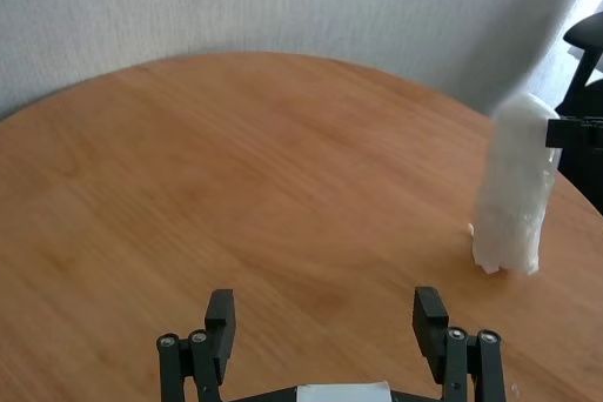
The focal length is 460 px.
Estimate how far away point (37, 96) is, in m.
0.462
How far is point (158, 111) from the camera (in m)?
0.458
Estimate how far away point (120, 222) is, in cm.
36.0
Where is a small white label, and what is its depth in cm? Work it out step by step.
Position in the image: (340, 394)
Opposite edges: (296, 394), (390, 394)
Apparent span = 390 - 296 = 94 px
Real span ~ 2.3 cm
Depth = focal length * real span / apparent span = 460 * 2.3 / 94 = 11.3 cm
